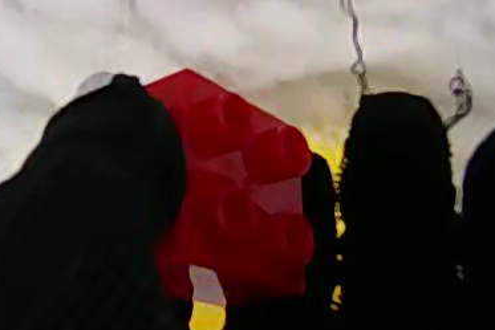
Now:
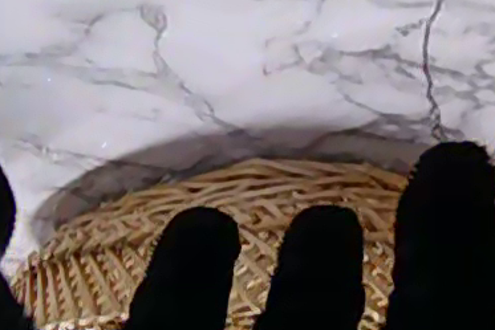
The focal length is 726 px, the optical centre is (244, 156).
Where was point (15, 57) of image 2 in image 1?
out of view
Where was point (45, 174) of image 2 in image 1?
out of view
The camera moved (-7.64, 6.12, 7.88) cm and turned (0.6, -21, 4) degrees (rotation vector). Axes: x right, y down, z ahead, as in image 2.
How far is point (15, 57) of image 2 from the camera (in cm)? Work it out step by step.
In image 1: out of view, so can't triangulate
Depth by eye ≈ 25.3 cm
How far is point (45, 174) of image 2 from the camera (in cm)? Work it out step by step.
In image 1: out of view, so can't triangulate
Depth by eye ≈ 35.4 cm
